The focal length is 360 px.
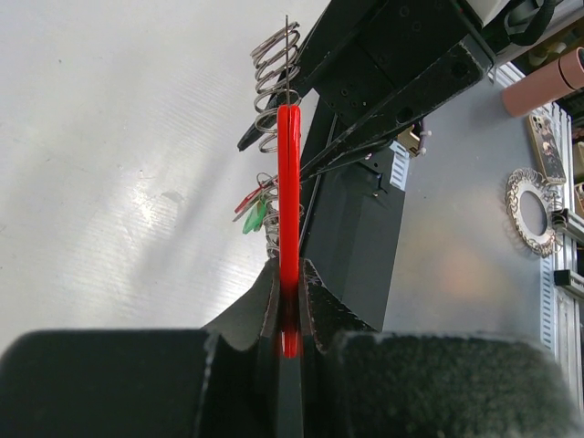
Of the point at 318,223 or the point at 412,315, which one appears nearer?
the point at 318,223

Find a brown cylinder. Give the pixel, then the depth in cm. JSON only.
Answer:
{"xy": [557, 82], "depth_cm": 61.8}

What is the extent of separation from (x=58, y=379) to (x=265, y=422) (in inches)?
1.95

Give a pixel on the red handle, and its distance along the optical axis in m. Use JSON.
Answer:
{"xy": [288, 182], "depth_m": 0.104}

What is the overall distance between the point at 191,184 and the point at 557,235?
2.269ft

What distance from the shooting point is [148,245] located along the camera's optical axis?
0.331 metres

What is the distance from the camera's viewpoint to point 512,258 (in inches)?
23.45

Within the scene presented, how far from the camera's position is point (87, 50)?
343 mm

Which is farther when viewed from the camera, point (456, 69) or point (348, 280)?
point (348, 280)

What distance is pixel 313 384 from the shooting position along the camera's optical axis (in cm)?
5.3

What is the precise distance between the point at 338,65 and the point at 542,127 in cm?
70.4

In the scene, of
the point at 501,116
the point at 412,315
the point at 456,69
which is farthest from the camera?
the point at 501,116

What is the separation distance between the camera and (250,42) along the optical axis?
439 mm

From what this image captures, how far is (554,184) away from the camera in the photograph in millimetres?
704

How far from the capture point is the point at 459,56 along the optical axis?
0.565 feet

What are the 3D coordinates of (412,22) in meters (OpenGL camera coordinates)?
(0.062, 0.105, -0.184)

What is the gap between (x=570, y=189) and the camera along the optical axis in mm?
740

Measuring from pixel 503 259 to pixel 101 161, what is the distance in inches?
23.26

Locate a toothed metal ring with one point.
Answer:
[532,210]

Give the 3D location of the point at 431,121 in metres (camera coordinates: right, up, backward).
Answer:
(0.221, 0.165, -0.573)
